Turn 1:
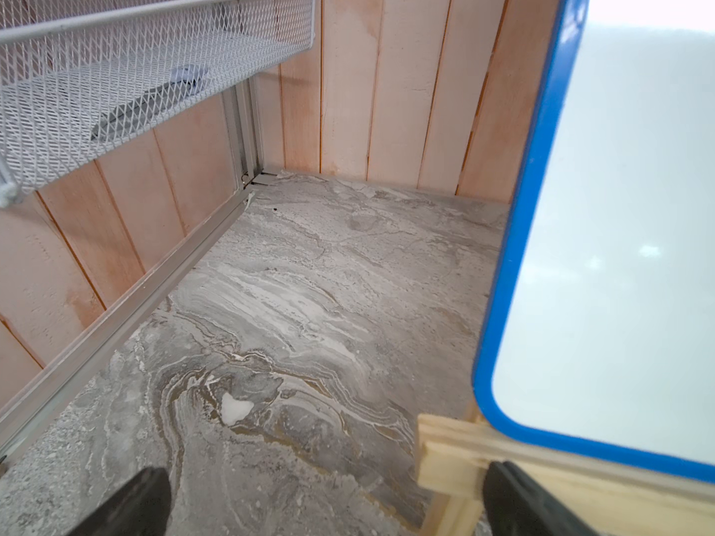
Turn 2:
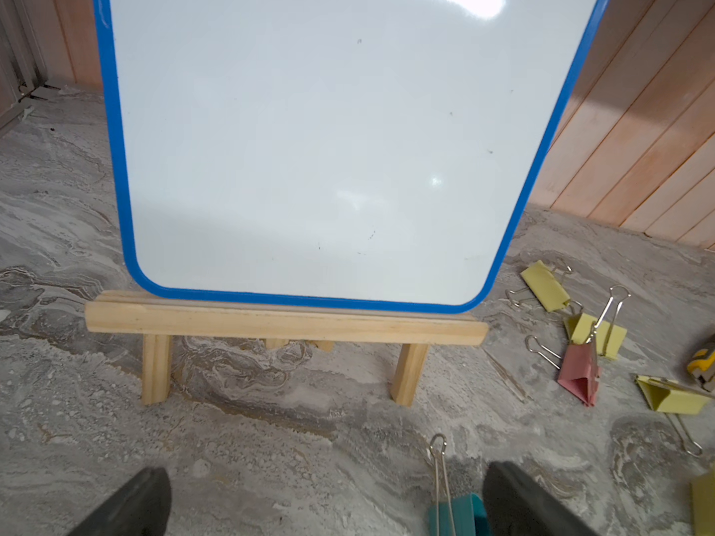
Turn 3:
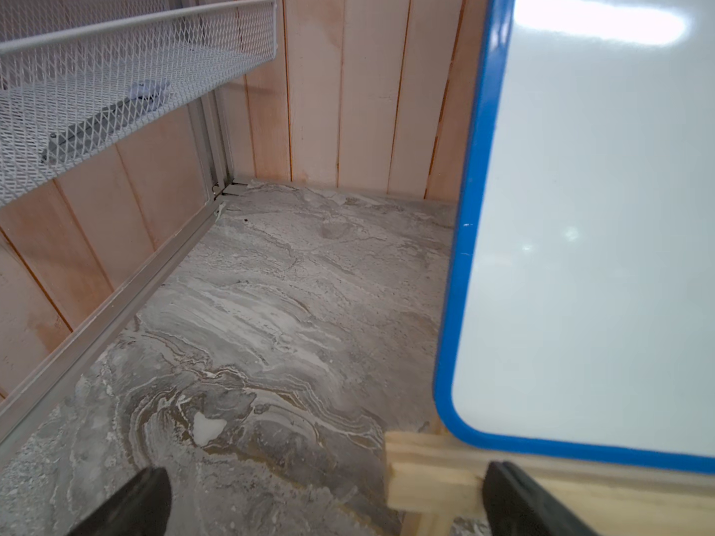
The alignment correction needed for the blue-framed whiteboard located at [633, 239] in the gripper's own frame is 82 millimeters to the right and 58 millimeters up.
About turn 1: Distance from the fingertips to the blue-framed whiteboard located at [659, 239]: 106 millimeters.
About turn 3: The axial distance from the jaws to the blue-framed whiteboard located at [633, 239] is 22 millimeters.
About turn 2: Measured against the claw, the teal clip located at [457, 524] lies right.
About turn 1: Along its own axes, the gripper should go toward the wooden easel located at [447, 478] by 37 millimeters to the right and 8 millimeters down.
